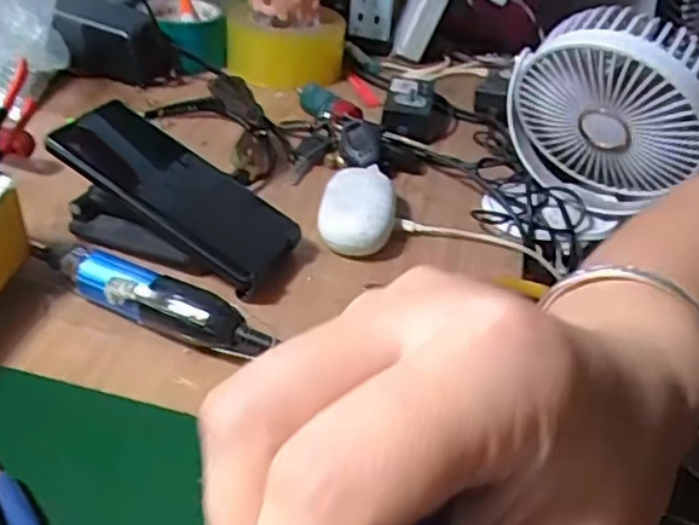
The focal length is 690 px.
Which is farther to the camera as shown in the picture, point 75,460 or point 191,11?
point 191,11

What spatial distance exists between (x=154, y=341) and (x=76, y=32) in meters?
0.410

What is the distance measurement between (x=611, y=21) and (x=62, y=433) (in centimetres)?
43.3

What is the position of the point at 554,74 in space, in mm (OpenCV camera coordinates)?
(149, -137, 501)

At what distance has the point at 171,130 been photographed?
639mm

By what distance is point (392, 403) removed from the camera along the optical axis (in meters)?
0.100

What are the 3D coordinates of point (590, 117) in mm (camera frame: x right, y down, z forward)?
(180, -108, 513)

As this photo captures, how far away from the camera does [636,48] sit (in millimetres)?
447

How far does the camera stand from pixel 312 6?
0.743 metres

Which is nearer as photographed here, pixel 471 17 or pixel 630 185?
pixel 630 185

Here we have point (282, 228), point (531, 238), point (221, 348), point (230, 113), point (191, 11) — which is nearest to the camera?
point (221, 348)

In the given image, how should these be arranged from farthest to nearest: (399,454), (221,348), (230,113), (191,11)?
(191,11)
(230,113)
(221,348)
(399,454)

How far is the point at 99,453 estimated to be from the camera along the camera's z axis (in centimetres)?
33.6

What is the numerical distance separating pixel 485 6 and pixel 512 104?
31.4 centimetres

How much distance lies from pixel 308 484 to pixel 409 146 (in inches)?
21.25

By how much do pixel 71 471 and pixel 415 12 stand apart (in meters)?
0.689

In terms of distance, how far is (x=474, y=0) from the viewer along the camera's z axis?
0.827 metres

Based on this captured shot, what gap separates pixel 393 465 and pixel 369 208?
0.411 m

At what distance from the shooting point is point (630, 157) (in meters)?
0.526

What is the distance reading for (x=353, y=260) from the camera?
0.499 meters

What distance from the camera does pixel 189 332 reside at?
0.399 meters

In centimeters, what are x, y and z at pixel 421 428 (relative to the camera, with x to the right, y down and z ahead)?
(1.0, 2.4, 9.8)

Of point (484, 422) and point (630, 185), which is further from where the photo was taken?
point (630, 185)
